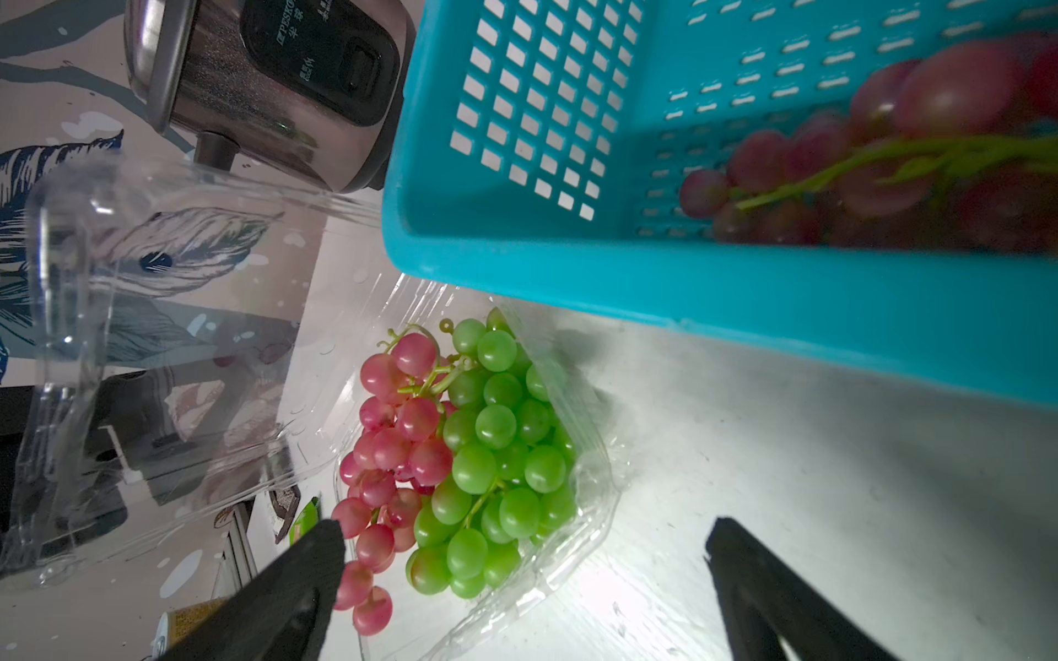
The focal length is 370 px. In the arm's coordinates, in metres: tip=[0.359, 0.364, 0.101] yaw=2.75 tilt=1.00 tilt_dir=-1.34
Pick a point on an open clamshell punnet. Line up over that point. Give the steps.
Open clamshell punnet: pixel (601, 486)
Going straight down, the gripper lands at: (665, 503)
Error right in the picture ≈ -0.029 m
Error up in the picture ≈ 0.004 m
Picture right, in the arm's axes = (cos(yaw), sin(yaw)) = (cos(2.75), sin(2.75)) = (-0.924, 0.382)
Picture up, in the arm's axes = (-sin(yaw), cos(yaw)) = (-0.382, -0.924)
Move = error right × picture right + error up × picture up = -0.029 × (-0.924, 0.382) + 0.004 × (-0.382, -0.924) = (0.025, -0.015) m
New position = tip + move = (0.359, 0.364) + (0.025, -0.015) = (0.384, 0.349) m
Length of the move = √(0.025² + (-0.015)²) = 0.029 m
Lined up before moving (within 0.02 m)? 0.029 ≥ 0.02, so no
